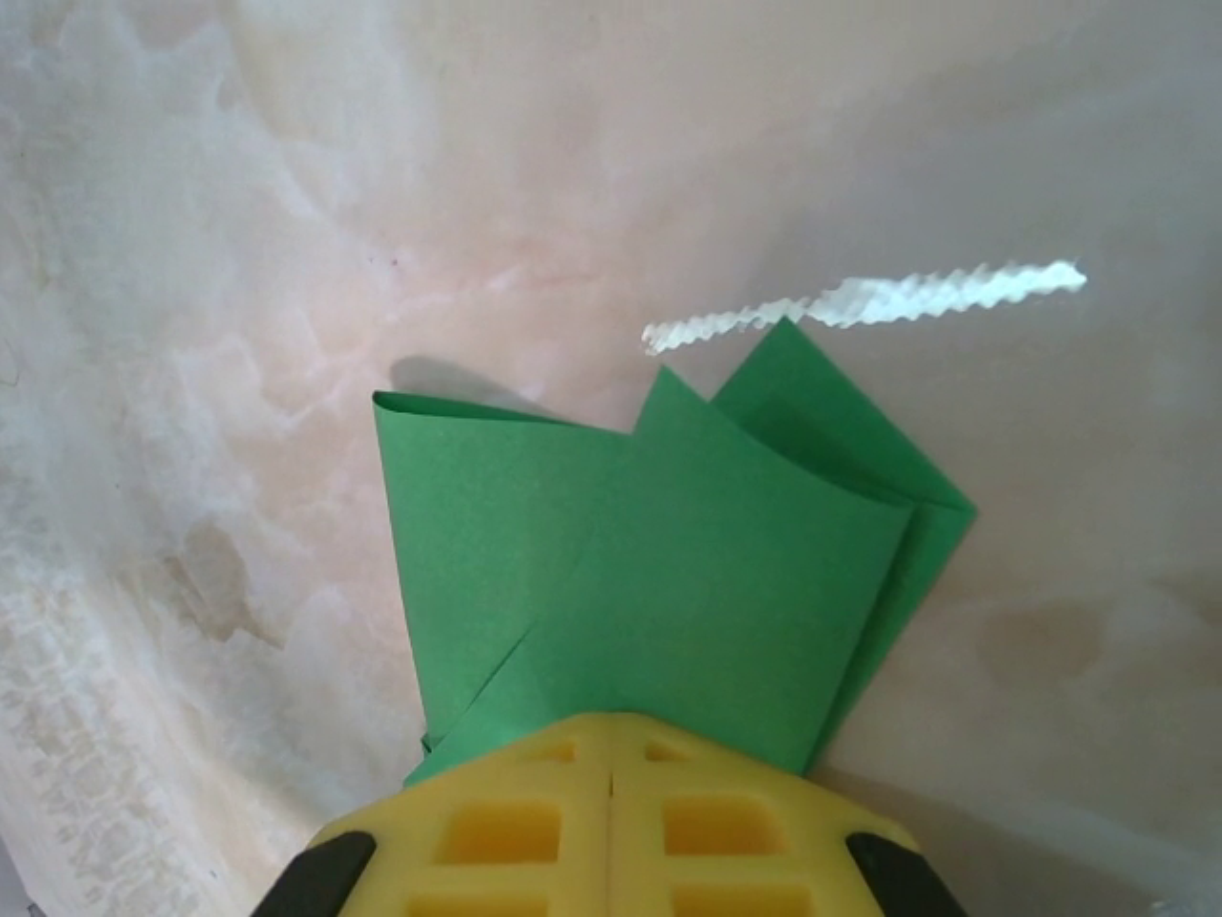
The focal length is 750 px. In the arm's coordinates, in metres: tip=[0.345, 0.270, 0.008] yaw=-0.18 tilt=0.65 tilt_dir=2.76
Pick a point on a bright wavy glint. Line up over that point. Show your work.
Bright wavy glint: pixel (858, 306)
Where the gripper would land: (617, 749)
Error right in the image: about 0.025 m
Error up in the image: about 0.055 m
Image right, in the arm's axes = (cos(yaw), sin(yaw)) = (cos(-0.18), sin(-0.18)) = (0.984, -0.179)
Image up, in the arm's axes = (-sin(yaw), cos(yaw)) = (0.179, 0.984)
Move = error right * image right + error up * image up = 0.025 * (0.984, -0.179) + 0.055 * (0.179, 0.984) = (0.034, 0.050) m
Target = tip + move = (0.345, 0.270) + (0.034, 0.050) = (0.379, 0.320) m
Length of the move = sqrt(0.034^2 + 0.050^2) = 0.060 m
Lined up to begin with (within 0.02 m)? 0.060 >= 0.02, so no
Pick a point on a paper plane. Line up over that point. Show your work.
Paper plane: pixel (648, 554)
Where the gripper would land: (617, 749)
Error right in the image: about 0.006 m
Error up in the image: about 0.029 m
Image right, in the arm's axes = (cos(yaw), sin(yaw)) = (cos(-0.18), sin(-0.18)) = (0.984, -0.179)
Image up, in the arm's axes = (-sin(yaw), cos(yaw)) = (0.179, 0.984)
Move = error right * image right + error up * image up = 0.006 * (0.984, -0.179) + 0.029 * (0.179, 0.984) = (0.011, 0.027) m
Target = tip + move = (0.345, 0.270) + (0.011, 0.027) = (0.356, 0.297) m
Length of the move = sqrt(0.011^2 + 0.027^2) = 0.029 m
Lined up to begin with (within 0.02 m)? 0.029 >= 0.02, so no
